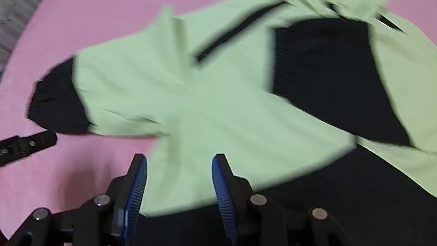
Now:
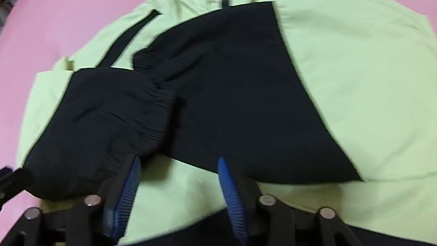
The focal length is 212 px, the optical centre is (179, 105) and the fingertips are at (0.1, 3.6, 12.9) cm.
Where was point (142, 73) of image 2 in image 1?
[284, 45]
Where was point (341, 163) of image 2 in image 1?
[400, 133]
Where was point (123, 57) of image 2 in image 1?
[259, 28]
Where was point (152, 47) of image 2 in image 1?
[293, 28]
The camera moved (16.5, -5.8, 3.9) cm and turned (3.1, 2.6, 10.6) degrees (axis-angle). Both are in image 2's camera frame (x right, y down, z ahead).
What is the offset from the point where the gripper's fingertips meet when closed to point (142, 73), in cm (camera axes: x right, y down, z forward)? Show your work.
Match in image 1: (284, 45)
Lens distortion: too large to triangulate
Depth ≈ 24.3 cm
Right of the camera ≈ -4.4 cm
Down from the camera ≈ -3.7 cm
From the fingertips = (right, down, depth) - fingertips = (-4.4, -3.7, 24.3) - (0.1, 3.6, 12.9) = (-4.5, -7.3, 11.4) cm
Would the fingertips close on that exact spot? no
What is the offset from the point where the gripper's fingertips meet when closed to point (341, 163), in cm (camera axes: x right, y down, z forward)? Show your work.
Match in image 1: (400, 133)
Lens distortion: too large to triangulate
Depth ≈ 13.5 cm
Right of the camera ≈ 13.6 cm
Down from the camera ≈ 4.9 cm
From the fingertips = (right, down, depth) - fingertips = (13.6, 4.9, 13.5) - (0.1, 3.6, 12.9) = (13.5, 1.3, 0.6) cm
Would the fingertips close on that exact spot? no
